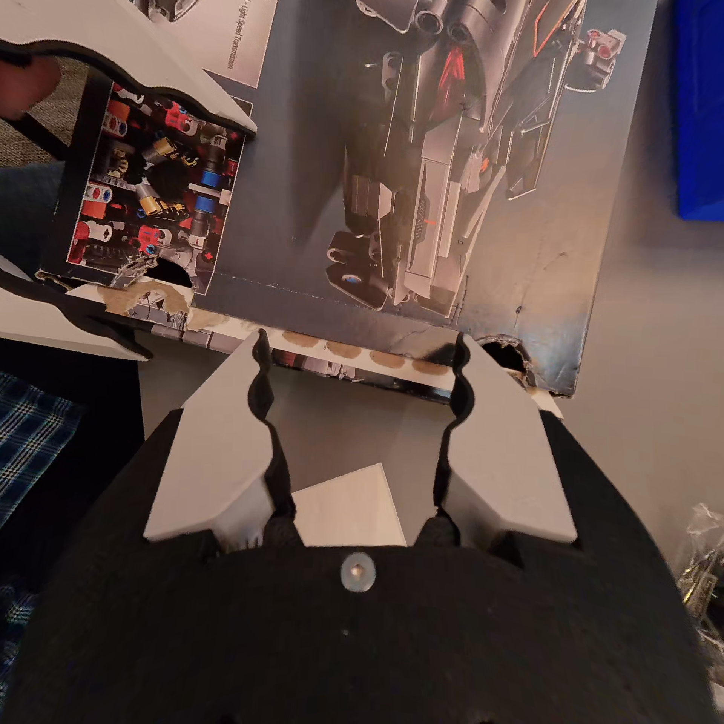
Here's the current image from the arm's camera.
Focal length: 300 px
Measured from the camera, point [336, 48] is 15.1 centimeters away.
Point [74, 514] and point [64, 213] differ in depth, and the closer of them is point [64, 213].
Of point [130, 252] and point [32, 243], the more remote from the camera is point [32, 243].
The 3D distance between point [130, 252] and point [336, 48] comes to 14.2 centimeters.
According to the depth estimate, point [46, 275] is 13.5 centimeters from the camera.
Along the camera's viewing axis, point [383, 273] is 15.2 centimeters out.
